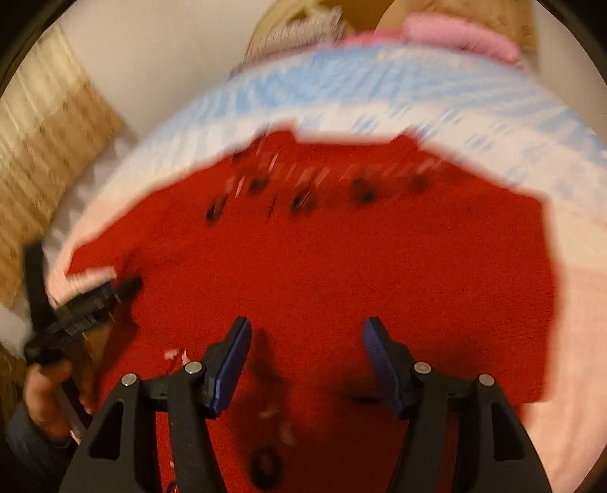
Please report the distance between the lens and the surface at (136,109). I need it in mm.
That's 1096 mm.

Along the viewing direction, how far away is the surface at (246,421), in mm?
Roughly 109 mm.

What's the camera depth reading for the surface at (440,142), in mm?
194 mm, roughly.

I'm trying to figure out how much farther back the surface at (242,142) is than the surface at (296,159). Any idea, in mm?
Close to 84 mm.

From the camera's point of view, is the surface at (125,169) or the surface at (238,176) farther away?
Farther: the surface at (125,169)

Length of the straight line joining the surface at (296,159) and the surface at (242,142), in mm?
138 mm or so.

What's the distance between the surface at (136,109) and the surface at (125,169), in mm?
Around 1205 mm, point to point.

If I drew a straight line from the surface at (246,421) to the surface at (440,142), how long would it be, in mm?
About 297 mm.

